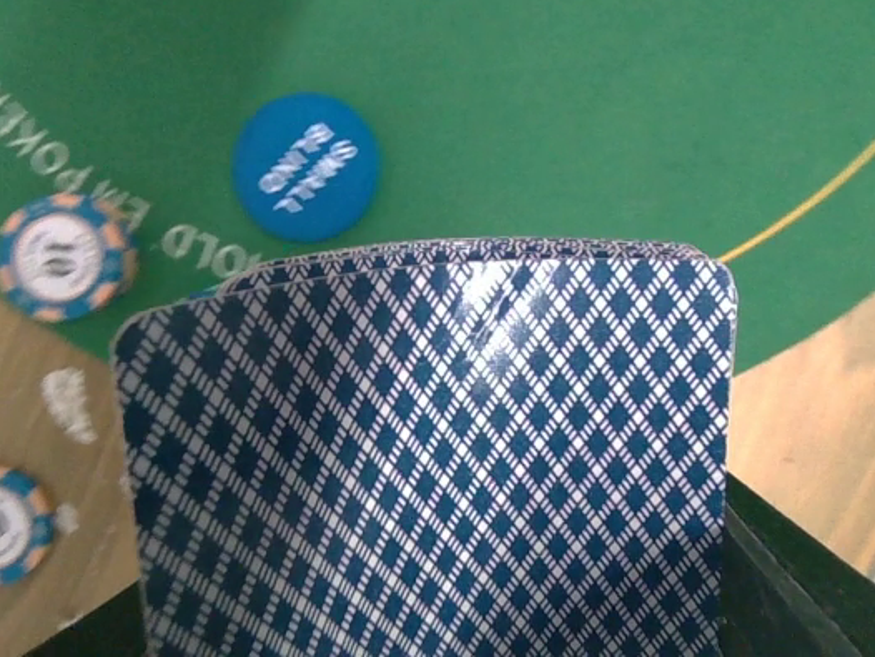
How wide is the blue small-blind disc where the fingers would close on it? Round it. approx. 5 cm
How far does the blue small-blind disc lie from the point of view of this shot? Round it. approx. 21 cm
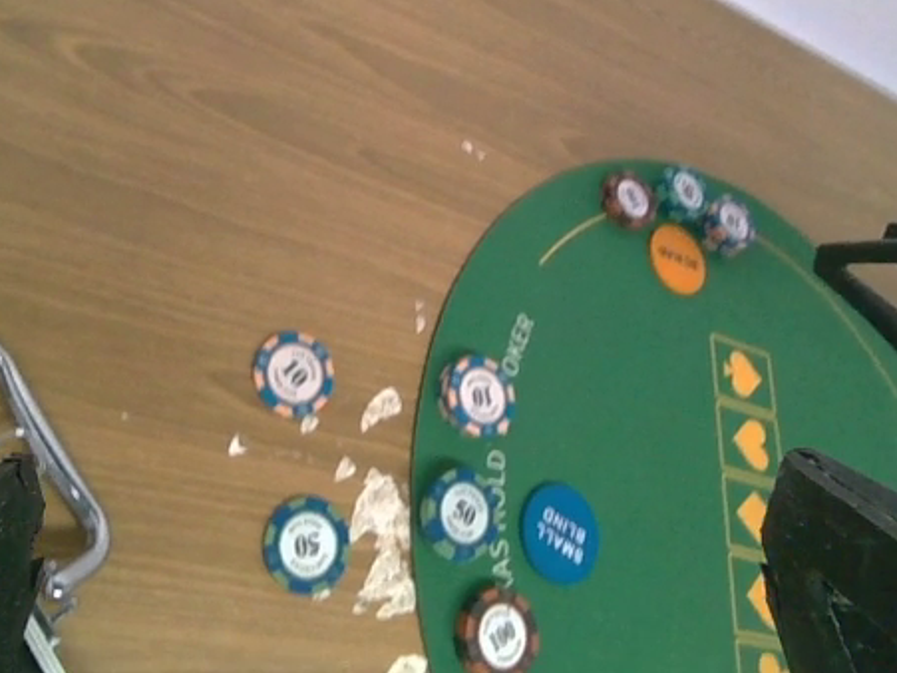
How wide is the chip at (305,534) where the fingers would close on it? Round it. approx. 4 cm
How far does the chip at (305,534) lie from the point of view of this shot? Round it. approx. 34 cm
